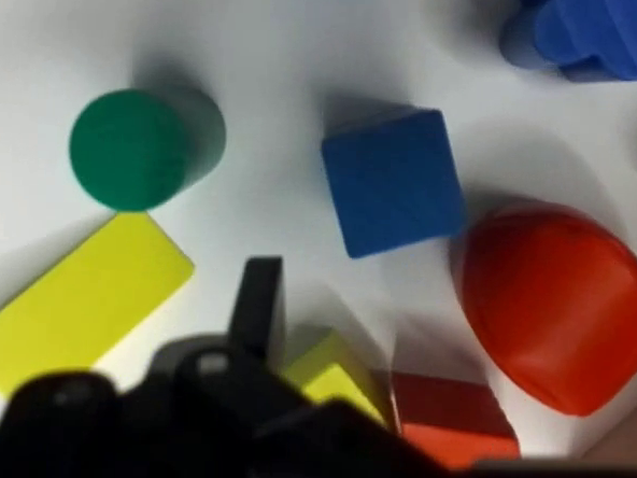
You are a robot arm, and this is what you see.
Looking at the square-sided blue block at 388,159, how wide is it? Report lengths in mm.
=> roughly 30 mm
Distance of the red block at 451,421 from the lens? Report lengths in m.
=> roughly 0.224 m
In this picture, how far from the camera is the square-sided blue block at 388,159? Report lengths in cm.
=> roughly 18.8 cm
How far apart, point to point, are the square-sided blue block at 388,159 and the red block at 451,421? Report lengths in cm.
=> roughly 8.4 cm
